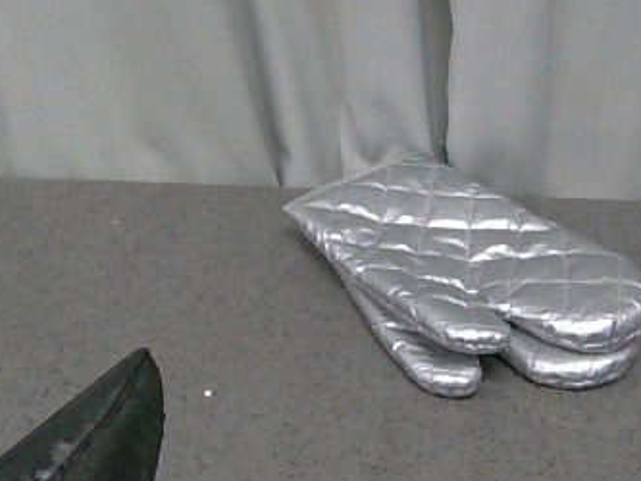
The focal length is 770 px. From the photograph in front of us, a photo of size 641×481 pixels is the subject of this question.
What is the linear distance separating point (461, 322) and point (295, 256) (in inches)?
7.32

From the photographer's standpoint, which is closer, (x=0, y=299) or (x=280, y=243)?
(x=0, y=299)

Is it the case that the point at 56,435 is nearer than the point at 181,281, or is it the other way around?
the point at 56,435

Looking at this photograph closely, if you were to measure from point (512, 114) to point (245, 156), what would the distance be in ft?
0.784

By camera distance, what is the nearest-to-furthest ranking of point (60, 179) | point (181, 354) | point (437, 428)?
point (437, 428) → point (181, 354) → point (60, 179)

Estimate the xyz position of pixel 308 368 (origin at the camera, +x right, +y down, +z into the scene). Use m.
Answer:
(-0.007, 0.084, 0.509)

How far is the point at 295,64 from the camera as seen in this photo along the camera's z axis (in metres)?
0.644

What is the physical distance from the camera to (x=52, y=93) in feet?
2.236

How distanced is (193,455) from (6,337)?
0.176 meters

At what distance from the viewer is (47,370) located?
1.690ft

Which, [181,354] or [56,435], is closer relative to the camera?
[56,435]

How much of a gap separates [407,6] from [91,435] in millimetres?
556

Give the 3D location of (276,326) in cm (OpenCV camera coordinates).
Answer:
(-3.0, 6.0, 54.6)

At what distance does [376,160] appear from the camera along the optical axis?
671 mm

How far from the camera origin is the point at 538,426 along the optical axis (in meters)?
0.458

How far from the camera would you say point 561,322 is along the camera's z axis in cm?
46.9

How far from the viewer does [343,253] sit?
55.6cm

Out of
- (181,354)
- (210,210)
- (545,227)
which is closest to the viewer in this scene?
(181,354)

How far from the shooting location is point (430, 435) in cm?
45.4

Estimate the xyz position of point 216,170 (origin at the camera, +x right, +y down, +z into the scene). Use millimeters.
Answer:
(-92, -64, 709)

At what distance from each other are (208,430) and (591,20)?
0.418 metres

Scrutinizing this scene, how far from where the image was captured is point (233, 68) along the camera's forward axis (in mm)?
650

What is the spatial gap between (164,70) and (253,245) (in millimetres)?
168
